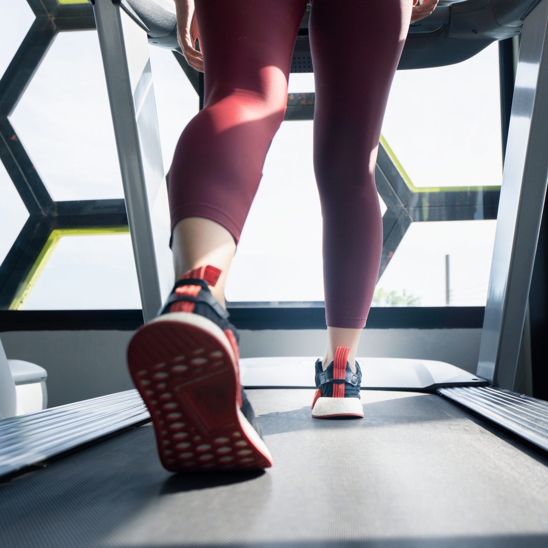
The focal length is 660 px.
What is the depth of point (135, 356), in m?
0.739
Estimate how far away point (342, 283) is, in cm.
122.7
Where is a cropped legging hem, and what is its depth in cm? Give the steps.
Position in the image: (205, 213)
Opposite edges: (171, 213), (239, 227)
Apparent size = sqrt((239 - 171)^2 + (227 - 213)^2) = 69 px
True size ≈ 8.9 cm
Distance = focal length * true size / apparent size = 660 * 8.9 / 69 = 85.1 cm
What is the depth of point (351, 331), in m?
1.231
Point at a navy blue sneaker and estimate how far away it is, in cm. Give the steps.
Position in the image: (196, 381)
Opposite edges: (176, 281), (216, 468)
Apparent size = sqrt((216 - 176)^2 + (468 - 281)^2) = 191 px
True size ≈ 22.2 cm
Distance = focal length * true size / apparent size = 660 * 22.2 / 191 = 76.7 cm
